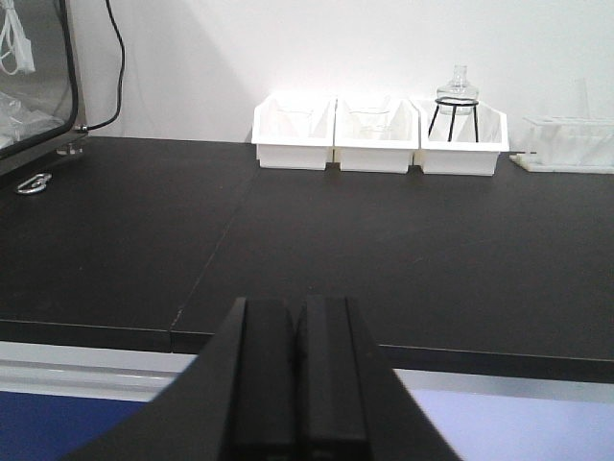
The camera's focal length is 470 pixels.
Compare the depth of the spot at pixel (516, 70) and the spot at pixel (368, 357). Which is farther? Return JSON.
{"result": "spot at pixel (516, 70)"}

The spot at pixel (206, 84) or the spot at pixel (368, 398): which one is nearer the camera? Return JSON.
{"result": "spot at pixel (368, 398)"}

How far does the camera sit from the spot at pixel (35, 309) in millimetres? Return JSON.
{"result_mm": 467}

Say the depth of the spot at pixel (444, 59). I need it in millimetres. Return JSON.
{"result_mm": 1022}

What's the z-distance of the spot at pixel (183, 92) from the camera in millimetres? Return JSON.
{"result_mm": 1088}

